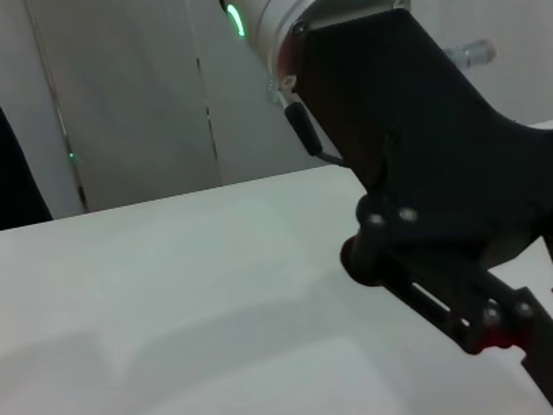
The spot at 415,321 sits 0.532 m from the camera.
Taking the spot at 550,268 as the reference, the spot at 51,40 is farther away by 1.311 m.
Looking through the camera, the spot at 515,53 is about 1.123 m away.
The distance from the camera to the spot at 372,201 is 0.260 m.
